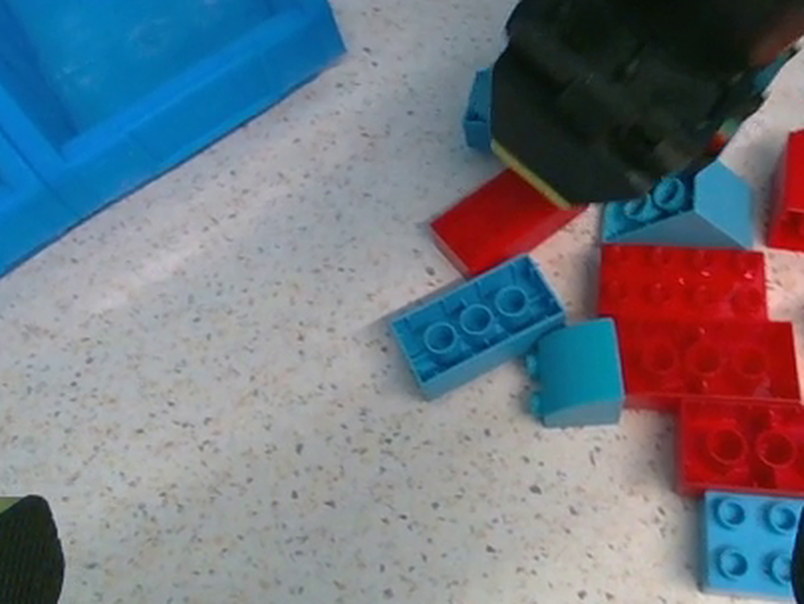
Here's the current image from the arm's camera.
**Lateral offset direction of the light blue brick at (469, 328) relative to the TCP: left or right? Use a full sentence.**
With respect to the fingers, the light blue brick at (469, 328) is located on the right.

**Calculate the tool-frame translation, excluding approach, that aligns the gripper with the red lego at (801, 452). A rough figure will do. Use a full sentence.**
The sideways and vertical offset from the gripper's axis to the red lego at (801, 452) is 13 centimeters to the right and 11 centimeters down.

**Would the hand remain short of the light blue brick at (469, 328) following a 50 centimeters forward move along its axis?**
no

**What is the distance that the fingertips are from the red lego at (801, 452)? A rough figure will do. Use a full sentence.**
The Euclidean distance from the gripper fingertips to the red lego at (801, 452) is 22 centimeters.

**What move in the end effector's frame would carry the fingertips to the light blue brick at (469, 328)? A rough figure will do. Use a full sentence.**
The hand-frame displacement from the fingertips to the light blue brick at (469, 328) is 2 centimeters to the right, 9 centimeters down and 20 centimeters forward.

